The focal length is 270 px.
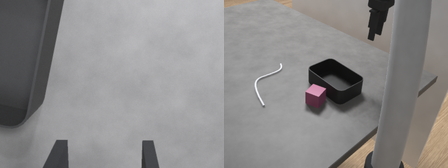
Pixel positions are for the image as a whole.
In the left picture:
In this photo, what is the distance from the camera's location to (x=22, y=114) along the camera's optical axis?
0.312 meters

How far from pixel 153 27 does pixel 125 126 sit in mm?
122

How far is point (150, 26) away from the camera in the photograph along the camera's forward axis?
30.3cm

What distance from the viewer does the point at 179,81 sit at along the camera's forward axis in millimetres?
316

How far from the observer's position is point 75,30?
307 millimetres

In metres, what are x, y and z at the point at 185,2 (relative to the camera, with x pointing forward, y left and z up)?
(0.295, -0.080, 0.090)

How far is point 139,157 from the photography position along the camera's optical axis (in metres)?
0.341

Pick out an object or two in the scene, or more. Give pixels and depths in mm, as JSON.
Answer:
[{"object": "bin", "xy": [0, 32], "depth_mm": 309}]

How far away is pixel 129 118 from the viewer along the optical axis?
1.081 ft

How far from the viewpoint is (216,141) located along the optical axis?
0.332 m

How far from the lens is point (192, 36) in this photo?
303 mm

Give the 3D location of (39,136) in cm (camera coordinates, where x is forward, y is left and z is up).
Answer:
(34.0, 8.7, -6.3)
